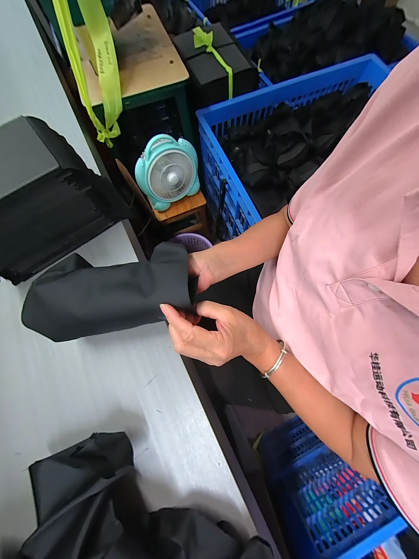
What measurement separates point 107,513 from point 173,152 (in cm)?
85.8

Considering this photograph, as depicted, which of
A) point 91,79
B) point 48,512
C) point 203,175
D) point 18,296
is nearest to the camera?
point 48,512

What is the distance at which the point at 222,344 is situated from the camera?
0.741ft

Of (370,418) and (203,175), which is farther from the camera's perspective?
(203,175)

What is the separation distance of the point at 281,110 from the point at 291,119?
2.75 inches

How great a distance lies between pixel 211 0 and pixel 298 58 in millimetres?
965

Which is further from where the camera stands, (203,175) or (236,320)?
(203,175)

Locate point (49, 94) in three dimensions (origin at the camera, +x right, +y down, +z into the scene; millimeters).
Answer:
(-512, -594, 637)

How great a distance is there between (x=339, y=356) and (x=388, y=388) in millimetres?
52

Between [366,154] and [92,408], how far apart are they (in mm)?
544

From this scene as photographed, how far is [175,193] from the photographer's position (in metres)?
0.824

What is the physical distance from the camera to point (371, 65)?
2.765ft

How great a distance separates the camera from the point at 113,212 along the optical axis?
45.3 cm

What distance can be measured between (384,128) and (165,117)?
1.544 metres

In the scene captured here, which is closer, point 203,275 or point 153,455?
point 203,275

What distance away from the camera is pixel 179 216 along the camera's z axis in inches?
33.97

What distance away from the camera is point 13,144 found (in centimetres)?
33.1

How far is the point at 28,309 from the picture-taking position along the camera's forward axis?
30.7 centimetres

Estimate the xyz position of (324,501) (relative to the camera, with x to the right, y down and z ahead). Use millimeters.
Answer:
(306, 589, 526)

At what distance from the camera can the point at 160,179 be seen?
2.444 feet

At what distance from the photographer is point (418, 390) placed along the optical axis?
0.534 ft

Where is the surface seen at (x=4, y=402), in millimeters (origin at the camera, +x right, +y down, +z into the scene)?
(-390, 234, 378)

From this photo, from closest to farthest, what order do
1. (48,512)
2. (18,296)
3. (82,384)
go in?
(48,512) < (82,384) < (18,296)
